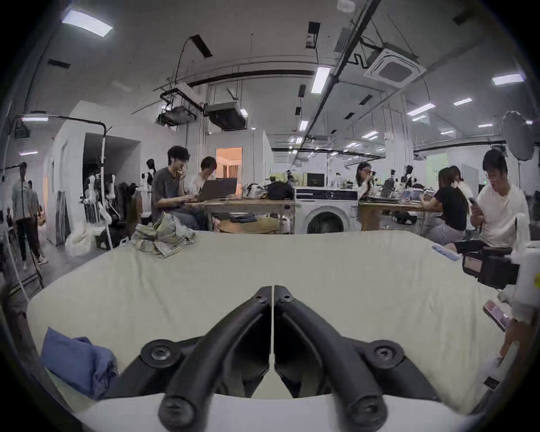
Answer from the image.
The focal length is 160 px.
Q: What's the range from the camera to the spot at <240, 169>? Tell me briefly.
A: About 6.17 m.
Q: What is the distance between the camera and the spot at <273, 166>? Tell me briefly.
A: The depth is 7.72 m.
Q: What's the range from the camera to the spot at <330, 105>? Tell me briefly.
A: That's 6.30 m.
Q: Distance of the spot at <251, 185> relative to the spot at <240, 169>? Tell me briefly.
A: My estimate is 5.03 m.
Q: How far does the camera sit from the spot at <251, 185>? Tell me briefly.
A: Around 1.50 m.
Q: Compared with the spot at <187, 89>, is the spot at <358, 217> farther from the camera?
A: No.
